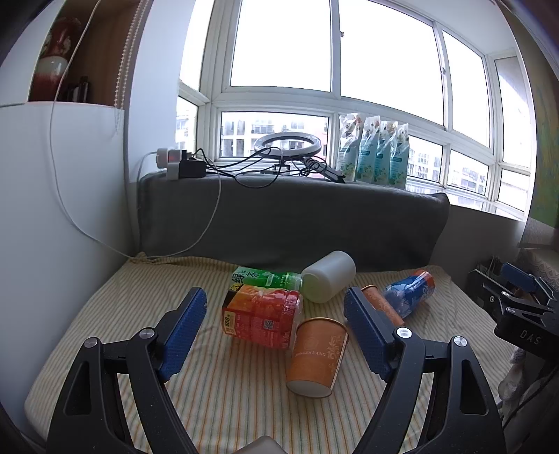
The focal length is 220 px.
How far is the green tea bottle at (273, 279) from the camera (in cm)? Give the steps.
Actual span ≈ 11.4 cm
Opposite edges: (232, 275), (302, 282)
Span in the image = √((302 - 232)² + (282 - 275)²) = 70 px
Depth = focal length · actual span / span in the image = 220 · 11.4 / 70 = 35.8 cm
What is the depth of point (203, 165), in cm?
46.1
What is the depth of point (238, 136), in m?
1.15
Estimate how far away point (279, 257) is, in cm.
49.3
